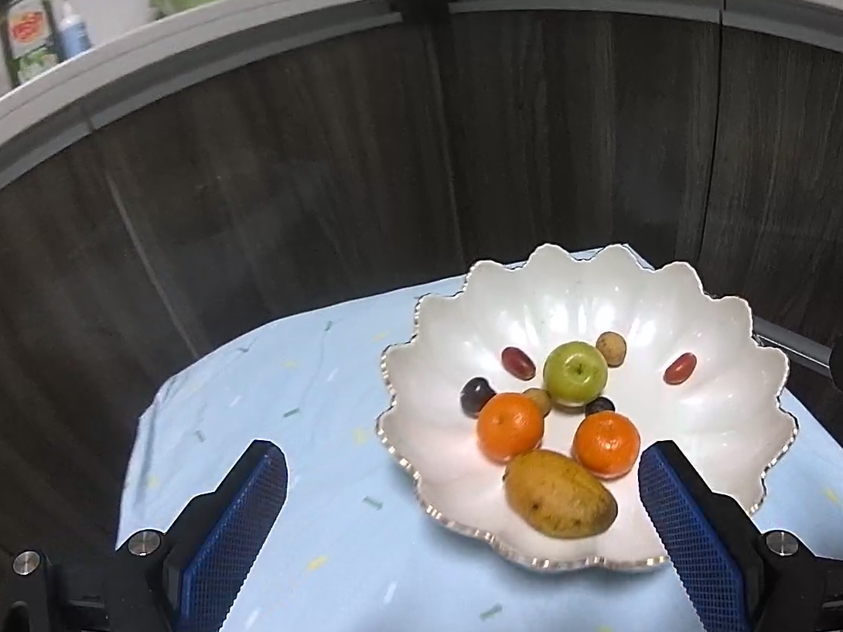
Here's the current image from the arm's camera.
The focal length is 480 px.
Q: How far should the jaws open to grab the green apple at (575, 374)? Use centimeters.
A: Close to 4.9 centimeters.
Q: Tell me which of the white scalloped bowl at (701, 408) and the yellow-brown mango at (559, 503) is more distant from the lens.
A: It's the white scalloped bowl.
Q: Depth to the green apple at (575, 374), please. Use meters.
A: Roughly 0.329 meters.
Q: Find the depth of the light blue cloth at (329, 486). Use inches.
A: About 13.0 inches from the camera.
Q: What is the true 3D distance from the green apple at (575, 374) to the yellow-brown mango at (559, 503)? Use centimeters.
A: Estimated: 10.1 centimeters.
